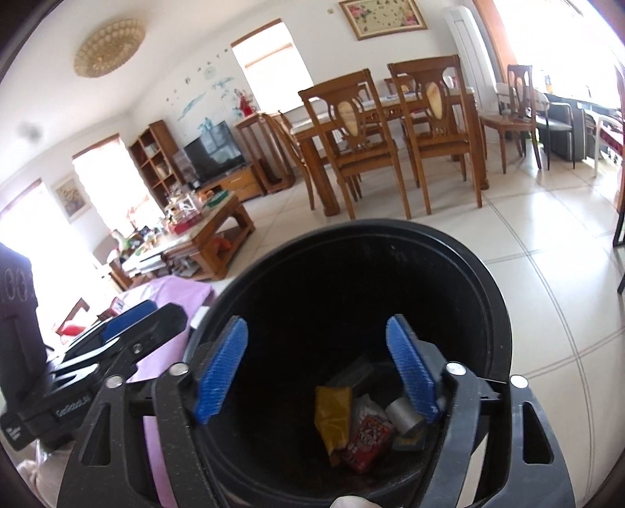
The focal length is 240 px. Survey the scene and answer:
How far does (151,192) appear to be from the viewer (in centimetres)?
361.4

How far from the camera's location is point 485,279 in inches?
5.74

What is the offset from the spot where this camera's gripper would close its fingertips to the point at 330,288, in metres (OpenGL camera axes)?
(0.020, 0.003, -0.170)

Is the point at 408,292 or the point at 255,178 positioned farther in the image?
the point at 255,178

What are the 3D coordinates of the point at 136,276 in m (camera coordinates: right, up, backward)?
(-1.991, -0.163, -2.200)

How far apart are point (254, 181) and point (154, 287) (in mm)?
3025

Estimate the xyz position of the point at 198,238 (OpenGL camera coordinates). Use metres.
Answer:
(-0.865, 0.170, -1.676)

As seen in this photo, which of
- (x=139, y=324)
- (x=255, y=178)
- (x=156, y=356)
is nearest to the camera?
(x=139, y=324)

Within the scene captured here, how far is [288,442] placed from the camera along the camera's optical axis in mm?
254

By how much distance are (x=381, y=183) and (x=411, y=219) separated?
0.731 meters

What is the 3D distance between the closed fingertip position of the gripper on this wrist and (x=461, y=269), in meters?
0.136

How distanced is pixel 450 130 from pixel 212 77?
337.8 cm

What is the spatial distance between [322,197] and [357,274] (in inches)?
67.49

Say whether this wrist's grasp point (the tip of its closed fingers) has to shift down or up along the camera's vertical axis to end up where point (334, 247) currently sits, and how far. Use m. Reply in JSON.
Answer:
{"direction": "up", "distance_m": 0.052}

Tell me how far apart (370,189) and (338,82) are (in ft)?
3.879

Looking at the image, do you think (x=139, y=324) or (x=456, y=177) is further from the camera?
(x=456, y=177)

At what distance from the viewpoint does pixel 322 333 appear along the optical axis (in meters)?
0.334

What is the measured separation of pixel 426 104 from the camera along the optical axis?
1.070 metres

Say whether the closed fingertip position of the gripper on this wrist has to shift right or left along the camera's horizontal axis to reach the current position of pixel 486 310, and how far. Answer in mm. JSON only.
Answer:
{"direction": "right", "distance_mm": 120}

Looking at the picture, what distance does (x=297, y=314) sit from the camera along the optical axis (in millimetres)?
305

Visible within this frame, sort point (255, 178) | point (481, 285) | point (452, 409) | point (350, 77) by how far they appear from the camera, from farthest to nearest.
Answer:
point (255, 178)
point (350, 77)
point (481, 285)
point (452, 409)

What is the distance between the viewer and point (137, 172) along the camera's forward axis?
3354 mm

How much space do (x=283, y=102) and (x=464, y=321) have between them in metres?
3.583

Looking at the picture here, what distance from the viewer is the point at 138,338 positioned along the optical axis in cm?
9.2

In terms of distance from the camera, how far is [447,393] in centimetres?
6.1

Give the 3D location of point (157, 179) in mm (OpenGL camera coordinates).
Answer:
(-2848, 1493, -3590)

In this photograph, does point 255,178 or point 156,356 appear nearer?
point 156,356
